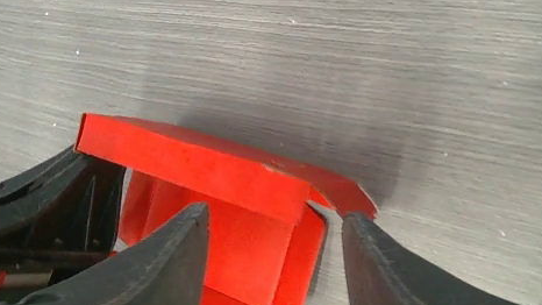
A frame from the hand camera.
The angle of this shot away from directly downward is 30°.
